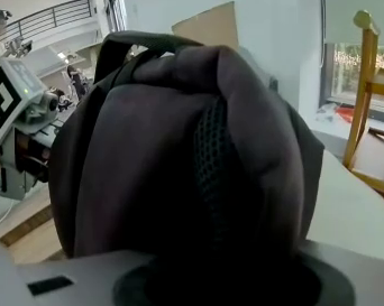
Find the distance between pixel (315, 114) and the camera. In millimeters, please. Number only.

679

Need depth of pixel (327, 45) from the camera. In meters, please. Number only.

0.546

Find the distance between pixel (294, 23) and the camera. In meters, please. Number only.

0.465

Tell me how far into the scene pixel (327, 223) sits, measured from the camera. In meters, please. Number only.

0.237

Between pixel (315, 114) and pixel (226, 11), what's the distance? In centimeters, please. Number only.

72.2

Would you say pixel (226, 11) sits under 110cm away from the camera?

yes

